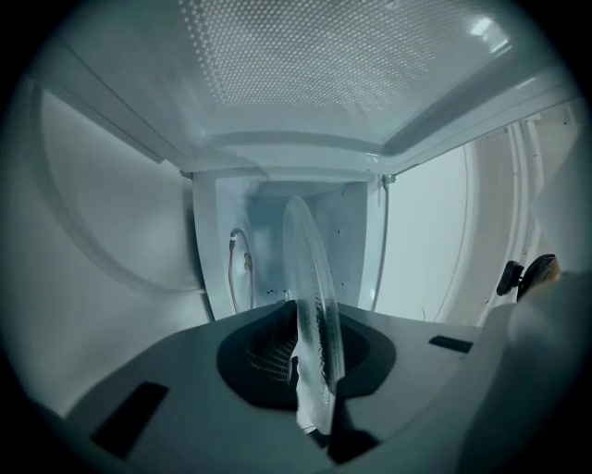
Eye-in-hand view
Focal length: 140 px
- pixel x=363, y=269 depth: 0.181 metres
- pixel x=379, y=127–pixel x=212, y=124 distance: 0.112 metres
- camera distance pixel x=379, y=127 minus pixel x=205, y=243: -0.070 metres
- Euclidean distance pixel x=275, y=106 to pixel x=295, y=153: 0.052 metres
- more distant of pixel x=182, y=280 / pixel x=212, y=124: pixel x=182, y=280
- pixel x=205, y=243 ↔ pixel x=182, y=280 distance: 0.052 metres
